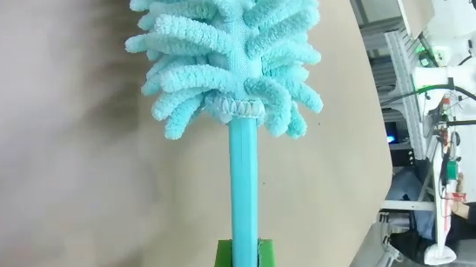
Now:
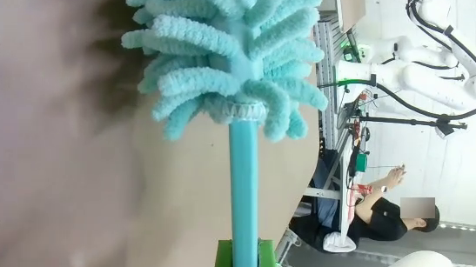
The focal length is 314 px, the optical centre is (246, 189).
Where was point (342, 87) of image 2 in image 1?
[422, 94]
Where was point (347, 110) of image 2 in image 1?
[433, 116]
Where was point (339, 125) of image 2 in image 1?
[426, 134]
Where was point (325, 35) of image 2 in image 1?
[396, 44]
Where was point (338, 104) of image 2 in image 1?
[422, 112]
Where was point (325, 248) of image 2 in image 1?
[426, 262]
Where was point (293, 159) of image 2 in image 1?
[358, 180]
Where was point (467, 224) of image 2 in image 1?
out of view
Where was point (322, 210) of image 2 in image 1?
[420, 223]
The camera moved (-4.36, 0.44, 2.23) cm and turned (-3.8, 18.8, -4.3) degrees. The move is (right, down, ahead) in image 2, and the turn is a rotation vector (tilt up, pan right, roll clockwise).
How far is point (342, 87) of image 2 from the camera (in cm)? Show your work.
Match in image 1: (422, 94)
Lens distortion: too large to triangulate
Estimated depth ≈ 116.3 cm
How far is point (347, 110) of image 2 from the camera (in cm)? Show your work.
Match in image 1: (433, 116)
Lens distortion: too large to triangulate
Estimated depth ≈ 137.8 cm
